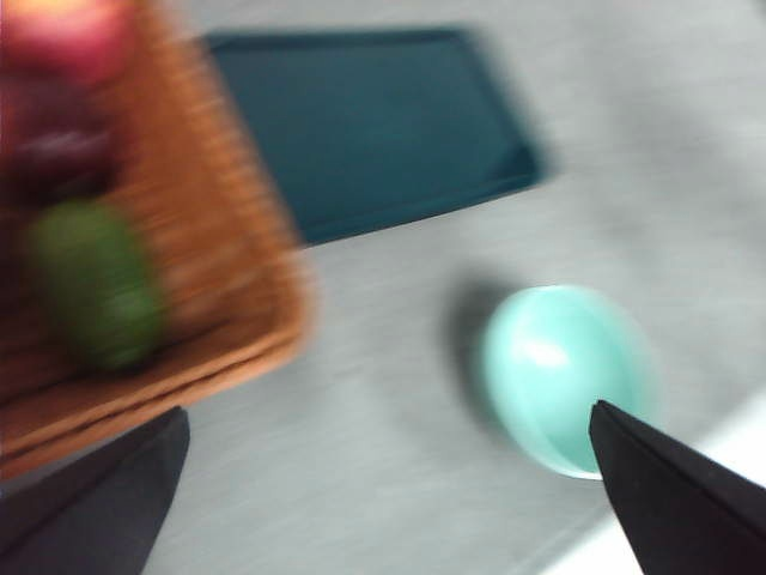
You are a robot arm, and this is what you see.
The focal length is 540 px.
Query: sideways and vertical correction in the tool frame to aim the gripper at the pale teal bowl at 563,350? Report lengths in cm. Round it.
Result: It's 12 cm to the right and 11 cm down in the gripper's frame.
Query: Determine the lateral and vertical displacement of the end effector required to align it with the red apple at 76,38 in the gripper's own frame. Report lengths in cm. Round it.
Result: The in-plane displacement from the gripper axis to the red apple at 76,38 amounts to 16 cm to the left and 9 cm up.
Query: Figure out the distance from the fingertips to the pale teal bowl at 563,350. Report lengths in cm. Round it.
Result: Looks like 30 cm.
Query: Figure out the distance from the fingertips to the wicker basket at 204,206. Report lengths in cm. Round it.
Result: Looks like 21 cm.
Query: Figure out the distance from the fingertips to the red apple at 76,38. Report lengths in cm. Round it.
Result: Looks like 27 cm.
